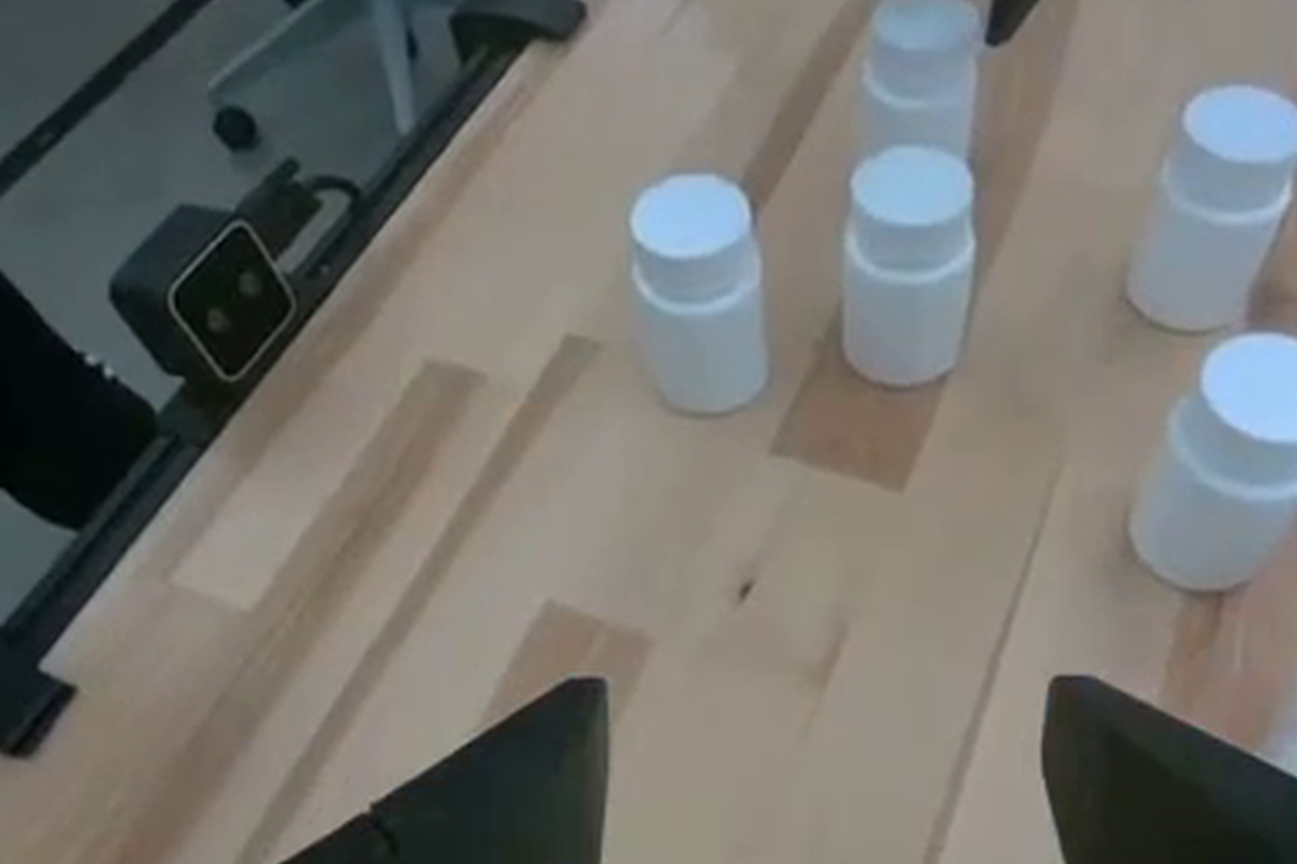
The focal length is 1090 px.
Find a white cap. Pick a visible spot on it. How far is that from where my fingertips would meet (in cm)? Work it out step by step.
Where the fingertips would meet: pixel (834, 717), depth: about 10.9 cm
White cap: pixel (1241, 122), depth: about 32.1 cm
Forward = object depth - fingertip depth = 32.1 - 10.9 = 21.2 cm
Right of the fingertips: about 14.1 cm
Down from the fingertips: about -13.9 cm
Distance = sqrt(forward^2 + right^2 + down^2) = sqrt(21.2^2 + 14.1^2 + (-13.9)^2) = 29.0 cm
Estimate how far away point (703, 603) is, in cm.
32.9
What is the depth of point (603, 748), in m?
0.098
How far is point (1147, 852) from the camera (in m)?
0.084
